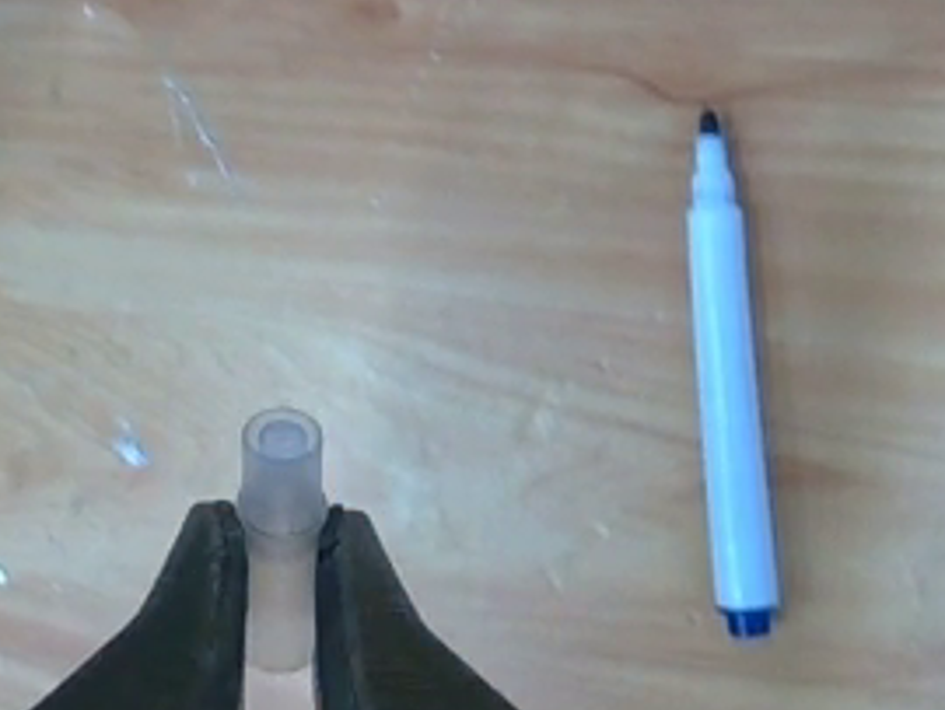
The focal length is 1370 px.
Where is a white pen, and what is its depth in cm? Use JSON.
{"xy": [729, 403], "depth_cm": 22.3}
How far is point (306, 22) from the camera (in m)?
0.263
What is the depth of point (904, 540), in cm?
22.0
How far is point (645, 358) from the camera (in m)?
0.237
